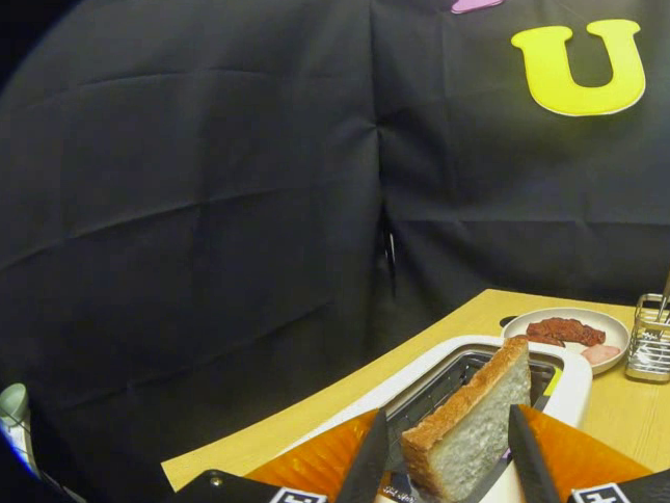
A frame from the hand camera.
Report the depth value at the surface at [564, 136]. No need to be exact.
About 61cm.
Roughly how far is the surface at [547, 52] from the surface at [534, 302] in the actual scene? No need to be exact.
About 72cm.
If you measured straight from the surface at [615, 404] to the surface at [509, 239] with a ruler, what would you get? No need to be exact.
About 58cm.
How far from the camera would you say the surface at [547, 52] is? No need to be exact.
About 59cm.
Does the gap between the lens and the surface at [534, 302] exceed 30cm?
Yep.
